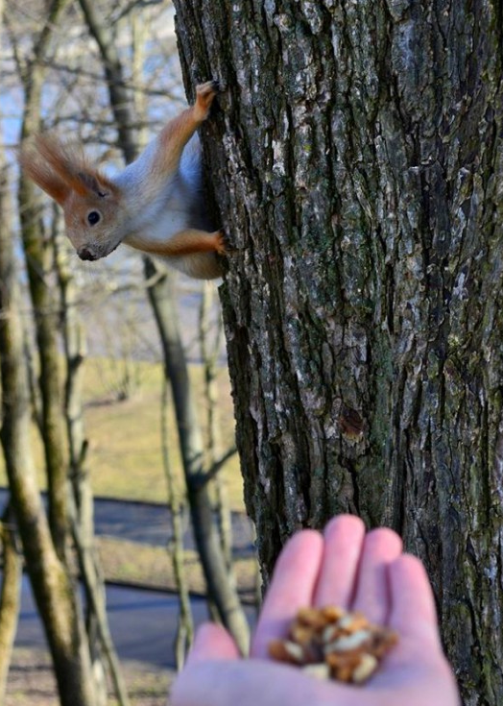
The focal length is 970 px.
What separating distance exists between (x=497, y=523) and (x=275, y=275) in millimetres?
663

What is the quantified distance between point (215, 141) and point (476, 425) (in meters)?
0.82

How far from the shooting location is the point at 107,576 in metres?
11.4

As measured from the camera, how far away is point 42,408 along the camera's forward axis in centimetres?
815

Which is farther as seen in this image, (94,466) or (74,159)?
(94,466)

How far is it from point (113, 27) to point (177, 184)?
4.92 meters

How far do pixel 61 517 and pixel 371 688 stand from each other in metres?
7.25

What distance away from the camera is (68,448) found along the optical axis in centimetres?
841

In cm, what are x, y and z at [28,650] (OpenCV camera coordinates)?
(-257, 342, 1119)

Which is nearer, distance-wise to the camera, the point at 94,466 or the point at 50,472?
the point at 50,472

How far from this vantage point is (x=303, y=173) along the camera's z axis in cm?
191

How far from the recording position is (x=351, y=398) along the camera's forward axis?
2002 mm

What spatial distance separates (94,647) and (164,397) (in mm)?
2351

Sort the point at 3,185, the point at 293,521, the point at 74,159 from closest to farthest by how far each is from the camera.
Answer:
1. the point at 293,521
2. the point at 74,159
3. the point at 3,185

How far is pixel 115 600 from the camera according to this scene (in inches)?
433

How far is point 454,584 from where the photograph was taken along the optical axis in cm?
191

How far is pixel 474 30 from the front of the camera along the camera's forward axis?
1704mm

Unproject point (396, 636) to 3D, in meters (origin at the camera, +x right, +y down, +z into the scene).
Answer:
(0.17, 0.34, 1.16)

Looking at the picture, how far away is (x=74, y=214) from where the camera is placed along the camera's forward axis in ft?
9.71

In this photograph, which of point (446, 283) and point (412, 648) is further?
point (446, 283)

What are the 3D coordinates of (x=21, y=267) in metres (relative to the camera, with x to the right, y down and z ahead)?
(-2.18, -0.81, 9.17)

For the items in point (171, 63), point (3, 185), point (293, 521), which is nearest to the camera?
point (293, 521)

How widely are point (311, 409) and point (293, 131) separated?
0.57 m
